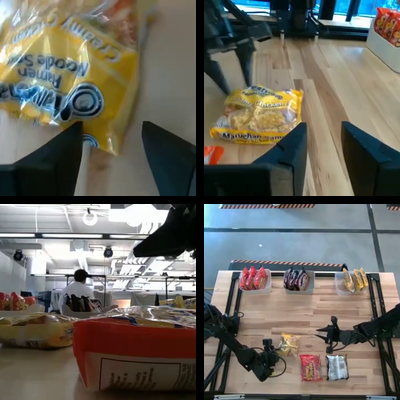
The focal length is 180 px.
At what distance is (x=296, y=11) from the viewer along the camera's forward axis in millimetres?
516

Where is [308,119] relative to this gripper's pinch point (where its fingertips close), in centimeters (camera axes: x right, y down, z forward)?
(-0.2, 2.0, 20.3)

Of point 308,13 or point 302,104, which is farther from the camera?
point 308,13

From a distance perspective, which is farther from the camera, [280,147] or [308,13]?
[308,13]

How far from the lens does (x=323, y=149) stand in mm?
269

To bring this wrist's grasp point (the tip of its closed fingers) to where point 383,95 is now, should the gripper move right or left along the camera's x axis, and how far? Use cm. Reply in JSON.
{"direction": "right", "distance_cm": 16.9}

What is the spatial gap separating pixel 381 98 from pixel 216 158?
334mm

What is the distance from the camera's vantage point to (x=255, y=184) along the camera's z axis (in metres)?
0.036

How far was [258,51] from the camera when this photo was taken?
472 mm

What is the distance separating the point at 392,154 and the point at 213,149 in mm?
218

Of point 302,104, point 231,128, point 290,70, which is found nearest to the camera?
point 231,128

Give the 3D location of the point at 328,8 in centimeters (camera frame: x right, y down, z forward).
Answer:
(22.7, -76.8, 149.9)

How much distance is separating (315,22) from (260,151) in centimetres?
47.7

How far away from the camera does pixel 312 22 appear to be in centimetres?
58.1

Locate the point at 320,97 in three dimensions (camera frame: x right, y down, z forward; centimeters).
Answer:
(3.9, -0.2, 36.2)

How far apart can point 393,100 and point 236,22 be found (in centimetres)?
48.5

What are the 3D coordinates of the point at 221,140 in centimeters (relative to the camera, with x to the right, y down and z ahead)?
(-11.8, 6.3, 26.3)

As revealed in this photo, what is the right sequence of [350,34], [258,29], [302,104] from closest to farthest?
1. [258,29]
2. [302,104]
3. [350,34]

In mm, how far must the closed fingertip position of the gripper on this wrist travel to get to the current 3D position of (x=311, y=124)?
197

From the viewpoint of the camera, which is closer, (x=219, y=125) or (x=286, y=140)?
(x=286, y=140)

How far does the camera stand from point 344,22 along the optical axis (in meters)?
0.696

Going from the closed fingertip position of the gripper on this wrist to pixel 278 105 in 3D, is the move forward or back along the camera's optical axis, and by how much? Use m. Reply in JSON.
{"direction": "forward", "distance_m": 0.151}

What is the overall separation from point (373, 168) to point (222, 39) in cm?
29.5

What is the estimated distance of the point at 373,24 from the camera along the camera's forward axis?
53.6cm

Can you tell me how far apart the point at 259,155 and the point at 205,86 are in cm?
18.8

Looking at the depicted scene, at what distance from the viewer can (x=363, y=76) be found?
44.0cm

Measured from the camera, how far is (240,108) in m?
0.262
